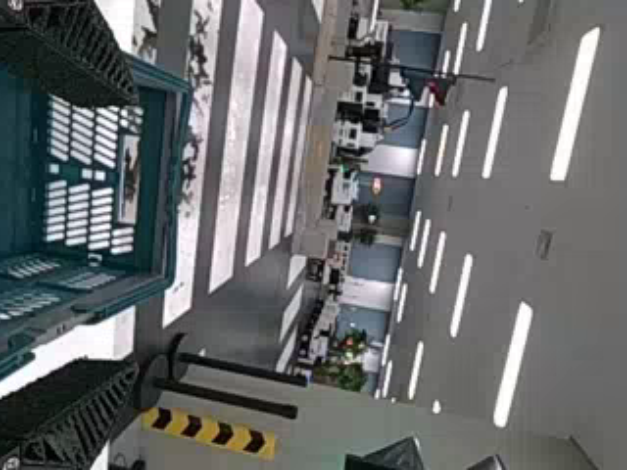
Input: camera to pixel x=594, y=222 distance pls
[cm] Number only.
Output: 312.4
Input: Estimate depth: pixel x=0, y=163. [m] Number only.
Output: 0.390
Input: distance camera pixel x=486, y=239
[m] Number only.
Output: 5.715
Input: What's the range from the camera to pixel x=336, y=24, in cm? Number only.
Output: 671.4
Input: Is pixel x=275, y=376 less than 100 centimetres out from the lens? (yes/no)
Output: No
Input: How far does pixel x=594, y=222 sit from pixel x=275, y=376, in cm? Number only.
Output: 252.3
